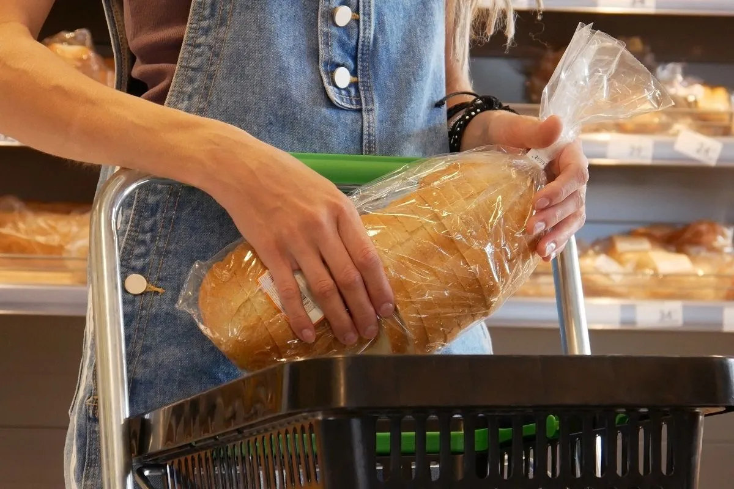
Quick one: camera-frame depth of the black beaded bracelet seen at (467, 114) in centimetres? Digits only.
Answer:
110.1
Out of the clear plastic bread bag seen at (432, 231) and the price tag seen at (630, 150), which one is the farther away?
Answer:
price tag
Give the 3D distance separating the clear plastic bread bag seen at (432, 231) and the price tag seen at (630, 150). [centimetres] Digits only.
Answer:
91.5
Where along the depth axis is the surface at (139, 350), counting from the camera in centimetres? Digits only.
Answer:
97.0
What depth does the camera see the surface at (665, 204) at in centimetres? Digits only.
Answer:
204.4
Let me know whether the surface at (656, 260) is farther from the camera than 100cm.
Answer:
yes
